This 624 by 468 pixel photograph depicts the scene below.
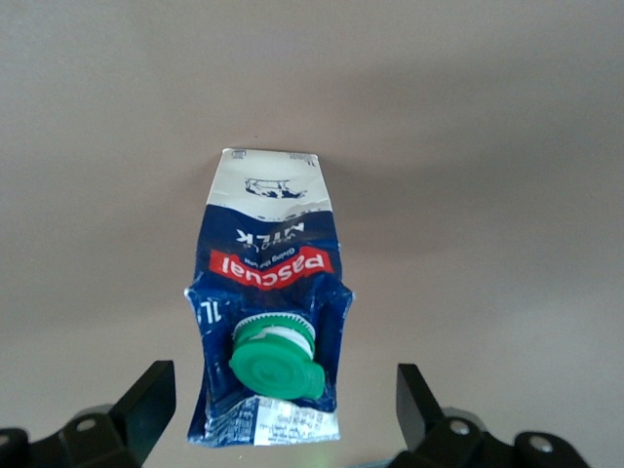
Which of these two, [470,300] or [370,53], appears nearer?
[370,53]

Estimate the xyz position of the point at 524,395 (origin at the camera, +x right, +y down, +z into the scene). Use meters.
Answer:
(0.268, 0.205, 0.479)

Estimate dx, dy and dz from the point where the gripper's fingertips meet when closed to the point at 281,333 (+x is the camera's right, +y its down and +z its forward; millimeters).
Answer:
(-1, -25, -29)

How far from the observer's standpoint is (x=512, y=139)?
31.3 centimetres

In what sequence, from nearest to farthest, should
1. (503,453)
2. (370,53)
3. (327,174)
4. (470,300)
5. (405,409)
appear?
(503,453), (405,409), (370,53), (327,174), (470,300)

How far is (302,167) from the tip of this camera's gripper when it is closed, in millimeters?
152

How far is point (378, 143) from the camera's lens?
303mm

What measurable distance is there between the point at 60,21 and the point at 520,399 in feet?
1.983

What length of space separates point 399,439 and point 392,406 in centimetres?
7.2

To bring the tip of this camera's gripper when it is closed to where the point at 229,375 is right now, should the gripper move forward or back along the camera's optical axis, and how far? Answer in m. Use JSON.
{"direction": "back", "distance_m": 0.019}

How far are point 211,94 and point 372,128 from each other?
0.410ft

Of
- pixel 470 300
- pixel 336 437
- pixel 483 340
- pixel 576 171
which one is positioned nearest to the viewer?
pixel 336 437

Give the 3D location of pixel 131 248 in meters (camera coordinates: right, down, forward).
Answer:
(-0.159, 0.011, 0.326)

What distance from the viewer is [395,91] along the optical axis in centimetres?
28.5

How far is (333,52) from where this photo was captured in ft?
0.881

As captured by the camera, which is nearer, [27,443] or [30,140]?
[27,443]

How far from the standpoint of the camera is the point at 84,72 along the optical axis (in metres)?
0.258

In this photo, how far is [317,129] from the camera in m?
0.293

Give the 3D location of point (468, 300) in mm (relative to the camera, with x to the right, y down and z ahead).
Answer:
(161, 68, 392)

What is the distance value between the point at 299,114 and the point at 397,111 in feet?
0.249

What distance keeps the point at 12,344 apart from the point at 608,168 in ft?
1.905

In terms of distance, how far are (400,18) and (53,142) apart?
0.268 metres

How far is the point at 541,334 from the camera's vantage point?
42.9 cm

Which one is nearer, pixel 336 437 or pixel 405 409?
pixel 405 409

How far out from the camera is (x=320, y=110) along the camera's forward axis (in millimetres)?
287

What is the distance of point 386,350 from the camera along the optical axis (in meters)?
0.415

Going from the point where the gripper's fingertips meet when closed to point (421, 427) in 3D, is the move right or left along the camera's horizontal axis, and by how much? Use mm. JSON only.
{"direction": "right", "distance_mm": 44}
